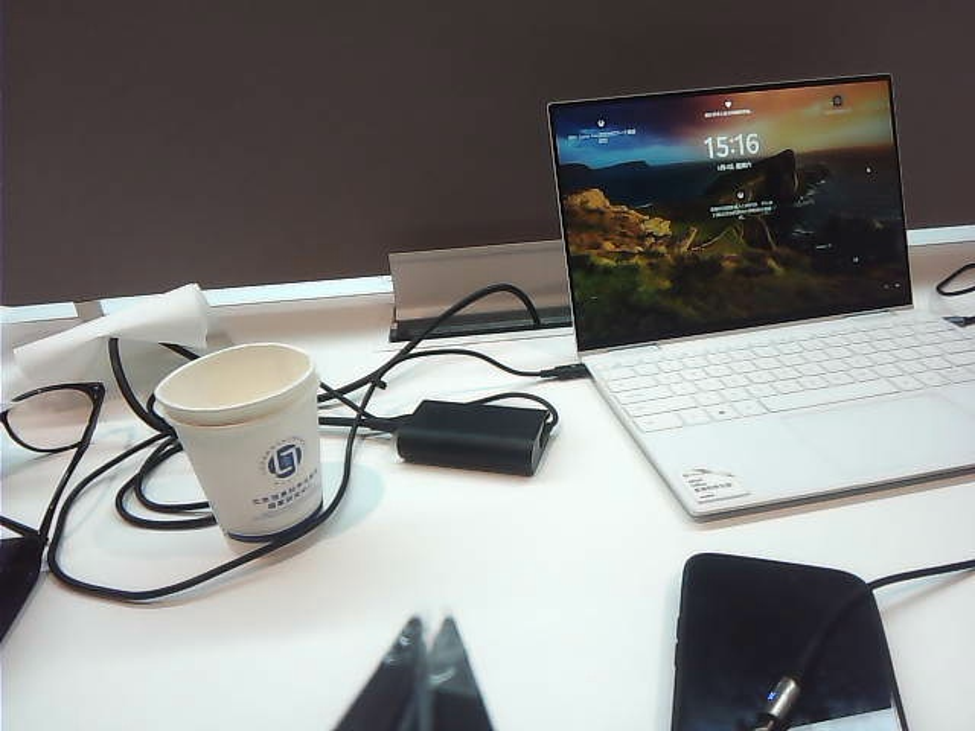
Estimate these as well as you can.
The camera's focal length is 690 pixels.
fingertip-to-phone lateral offset	11.4 cm to the right
the charger plug sideways correction	11.0 cm to the right
gap fingertips the paper cup	26.1 cm
fingertip-to-matte black box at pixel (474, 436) distance	33.0 cm
forward gripper travel left to the phone	13.0 cm
forward gap from the jaw tips along the gripper's pointing direction to the charger plug	9.8 cm
